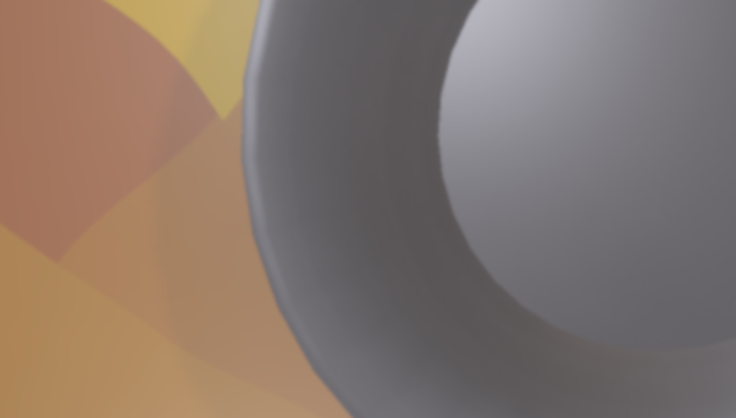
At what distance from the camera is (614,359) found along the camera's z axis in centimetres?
22.3

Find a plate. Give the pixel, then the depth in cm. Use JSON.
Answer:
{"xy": [684, 123], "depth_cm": 21.1}

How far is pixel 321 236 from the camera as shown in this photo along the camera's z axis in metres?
0.20

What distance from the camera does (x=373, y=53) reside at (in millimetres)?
200

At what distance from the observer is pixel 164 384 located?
0.755ft

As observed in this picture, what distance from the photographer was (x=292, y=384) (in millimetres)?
230

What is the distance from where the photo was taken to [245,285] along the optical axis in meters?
0.22

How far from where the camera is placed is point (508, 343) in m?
0.22

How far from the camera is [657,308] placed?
22.1 cm
